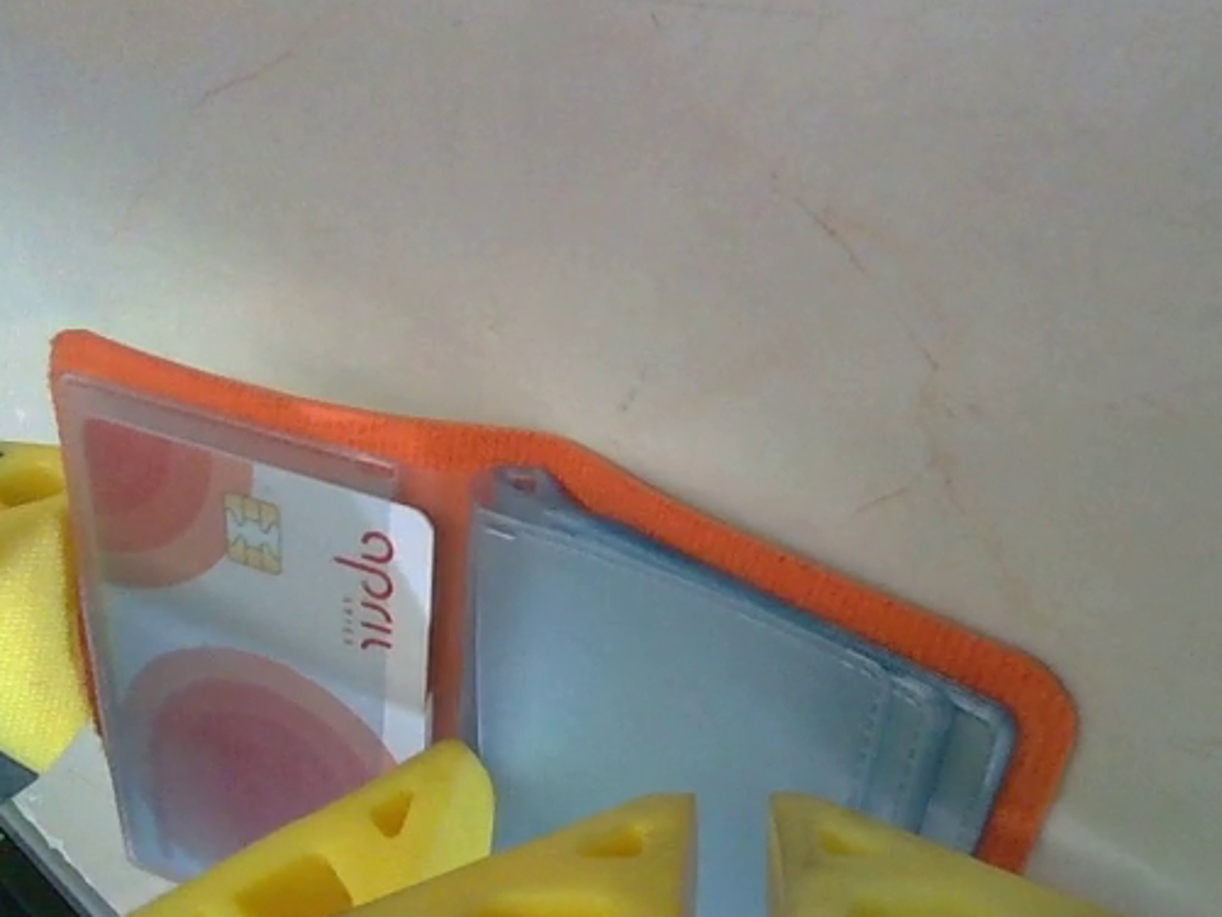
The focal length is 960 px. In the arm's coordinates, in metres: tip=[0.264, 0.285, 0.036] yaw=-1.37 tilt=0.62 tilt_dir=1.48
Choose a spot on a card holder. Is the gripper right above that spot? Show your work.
Card holder: at (747, 564)
Going straight down, the gripper lands at: (821, 753)
Error right in the image ~ -0.011 m
Error up in the image ~ 0.020 m
Image right, in the arm's axes = (cos(yaw), sin(yaw)) = (cos(-1.37), sin(-1.37)) = (0.199, -0.980)
Image up, in the arm's axes = (-sin(yaw), cos(yaw)) = (0.980, 0.199)
Move = error right * image right + error up * image up = -0.011 * (0.199, -0.980) + 0.020 * (0.980, 0.199) = (0.017, 0.015) m
Target = tip + move = (0.264, 0.285) + (0.017, 0.015) = (0.281, 0.300) m
Distance to move = sqrt(0.017**2 + 0.015**2) = 0.023 m
Lined up (within 0.02 m)? 0.023 >= 0.02, so no
